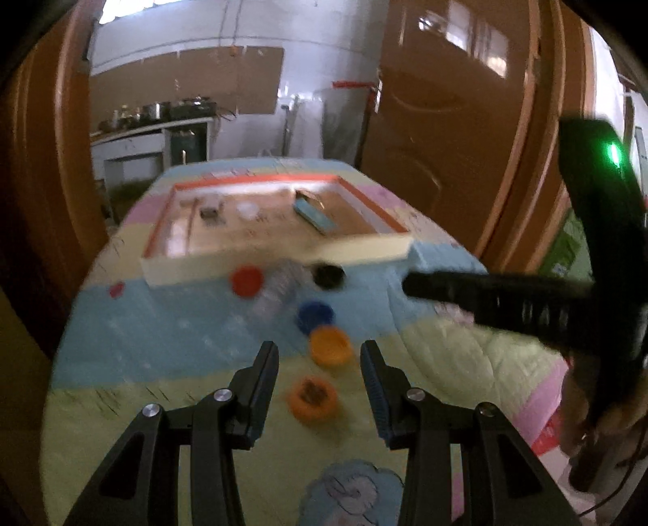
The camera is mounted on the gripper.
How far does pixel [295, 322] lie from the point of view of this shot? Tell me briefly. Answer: 203 mm, roughly.
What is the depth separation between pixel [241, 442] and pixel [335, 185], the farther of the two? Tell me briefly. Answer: About 378 mm.
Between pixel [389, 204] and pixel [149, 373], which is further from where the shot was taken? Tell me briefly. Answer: Pixel [389, 204], by depth.
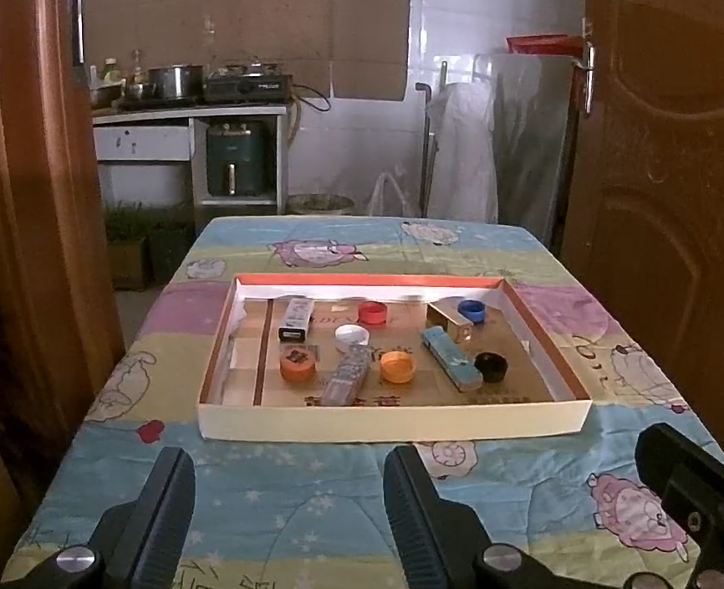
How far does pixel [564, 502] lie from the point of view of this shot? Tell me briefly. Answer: 316 mm, roughly.
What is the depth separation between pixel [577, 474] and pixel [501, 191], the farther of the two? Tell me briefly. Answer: About 1598 mm.
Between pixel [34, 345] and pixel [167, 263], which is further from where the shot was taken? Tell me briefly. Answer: Pixel [167, 263], by depth.
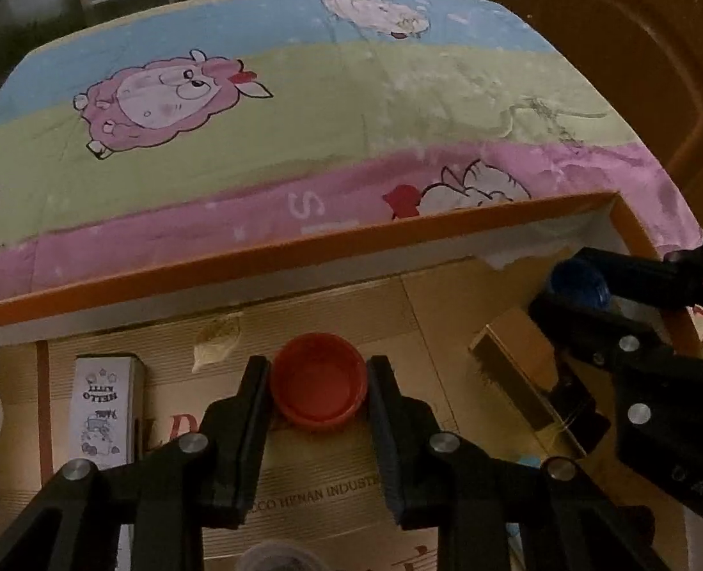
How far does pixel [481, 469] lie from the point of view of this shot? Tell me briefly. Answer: 73 mm, roughly.
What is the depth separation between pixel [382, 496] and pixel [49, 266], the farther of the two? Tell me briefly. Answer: About 26 mm.
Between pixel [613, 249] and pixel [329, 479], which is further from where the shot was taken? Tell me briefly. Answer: Pixel [613, 249], by depth.
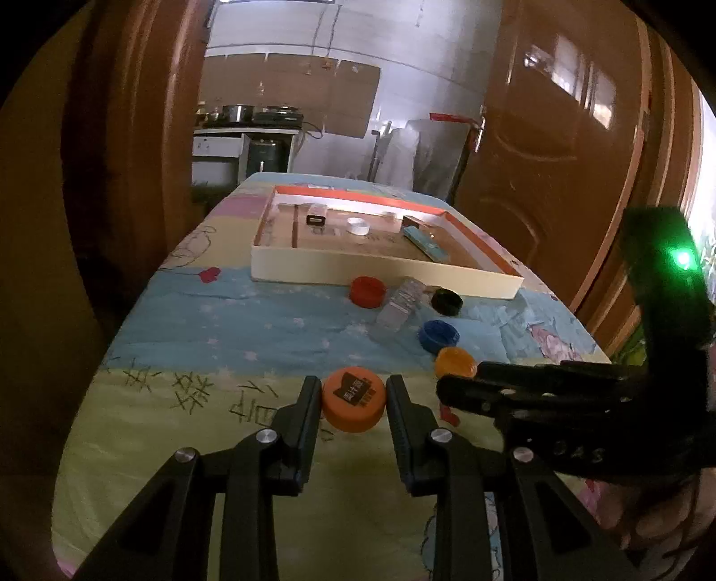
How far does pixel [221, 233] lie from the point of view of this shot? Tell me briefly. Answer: 287 mm, roughly.
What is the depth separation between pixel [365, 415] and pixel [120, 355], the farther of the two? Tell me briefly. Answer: About 23 mm.
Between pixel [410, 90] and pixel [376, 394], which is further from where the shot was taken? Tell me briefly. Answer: Pixel [410, 90], by depth.
